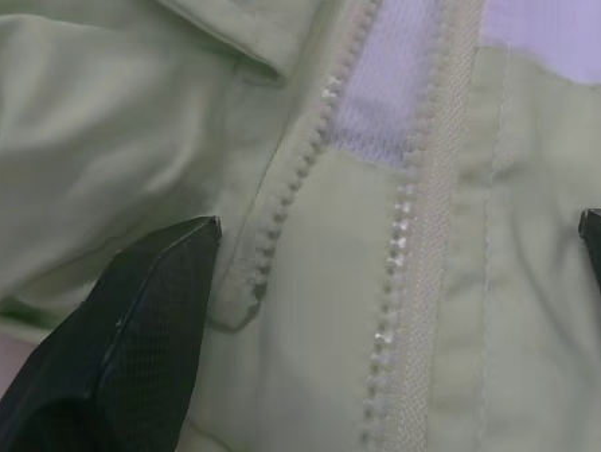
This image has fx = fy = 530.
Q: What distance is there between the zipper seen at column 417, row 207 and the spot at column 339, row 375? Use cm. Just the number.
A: 3
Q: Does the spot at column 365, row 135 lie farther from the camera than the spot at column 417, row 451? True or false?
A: True.
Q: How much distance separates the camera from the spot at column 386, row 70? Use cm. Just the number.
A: 11
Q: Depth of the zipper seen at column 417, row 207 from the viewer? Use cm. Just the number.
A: 10
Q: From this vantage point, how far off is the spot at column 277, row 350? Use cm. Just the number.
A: 9
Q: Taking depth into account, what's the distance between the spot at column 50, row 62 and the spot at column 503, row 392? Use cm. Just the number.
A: 9
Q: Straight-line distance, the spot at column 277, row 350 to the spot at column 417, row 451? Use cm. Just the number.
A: 3
